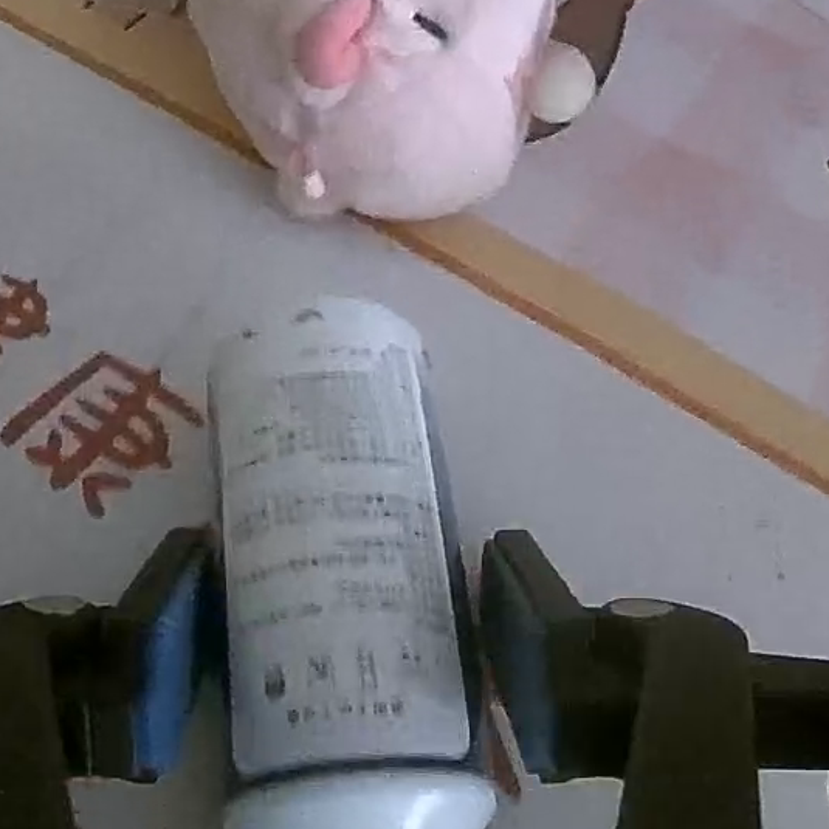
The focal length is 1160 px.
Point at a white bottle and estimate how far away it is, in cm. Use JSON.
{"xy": [354, 660], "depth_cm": 11.8}
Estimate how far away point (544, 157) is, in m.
0.232
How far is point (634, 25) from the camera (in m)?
0.262
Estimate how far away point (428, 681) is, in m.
0.118
